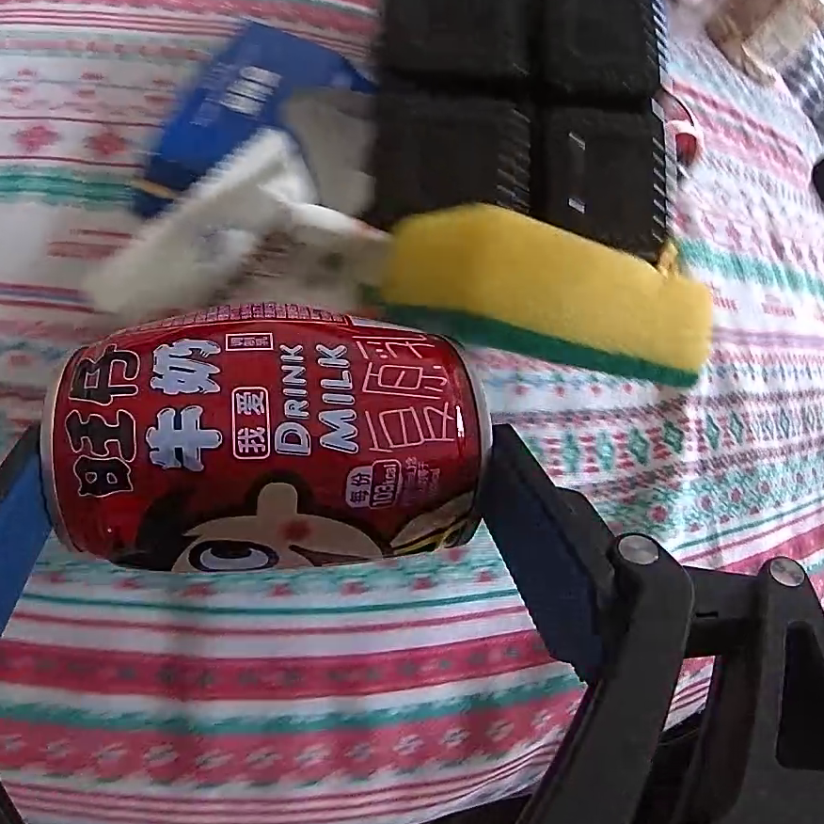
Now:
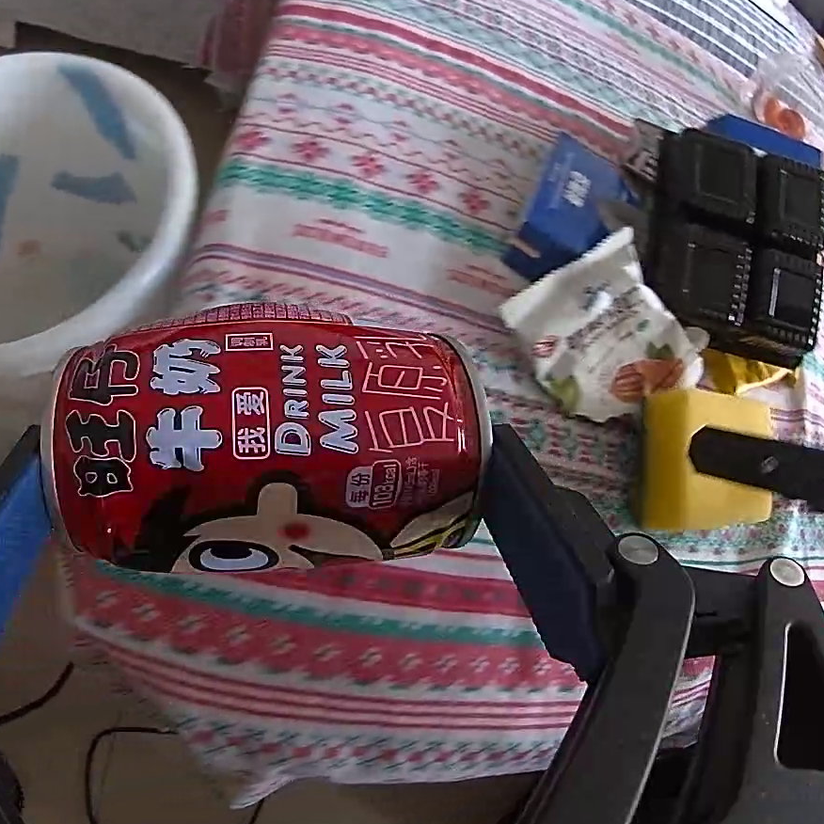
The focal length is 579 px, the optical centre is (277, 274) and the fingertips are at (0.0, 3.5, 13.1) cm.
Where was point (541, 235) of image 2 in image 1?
[170, 167]
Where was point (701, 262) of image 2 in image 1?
[438, 149]
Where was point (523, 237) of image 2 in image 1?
[149, 175]
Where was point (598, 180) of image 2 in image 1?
[298, 71]
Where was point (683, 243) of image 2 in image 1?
[402, 126]
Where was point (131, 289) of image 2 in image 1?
out of view
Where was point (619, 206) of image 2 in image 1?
[336, 99]
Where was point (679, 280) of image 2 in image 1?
[406, 182]
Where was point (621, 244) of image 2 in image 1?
[267, 154]
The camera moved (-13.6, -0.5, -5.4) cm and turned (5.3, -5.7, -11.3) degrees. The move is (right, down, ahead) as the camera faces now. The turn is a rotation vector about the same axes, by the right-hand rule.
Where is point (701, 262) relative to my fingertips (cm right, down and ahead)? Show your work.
In image 1: (438, 149)
Lens distortion: too large to triangulate
Depth by eye ≈ 22.9 cm
Right of the camera ≈ 20.9 cm
Down from the camera ≈ -0.6 cm
Offset = (right, down, depth) - fingertips = (20.9, -0.6, 22.9) - (0.0, 3.5, 13.1) = (20.9, -4.1, 9.8) cm
Is that point where the fingertips would close? no
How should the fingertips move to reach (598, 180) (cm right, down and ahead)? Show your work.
In image 1: (298, 71)
Lens distortion: too large to triangulate
Depth by eye ≈ 28.6 cm
Right of the camera ≈ 18.0 cm
Down from the camera ≈ -5.3 cm
Offset = (right, down, depth) - fingertips = (18.0, -5.3, 28.6) - (0.0, 3.5, 13.1) = (18.0, -8.8, 15.5) cm
Is that point where the fingertips would close? no
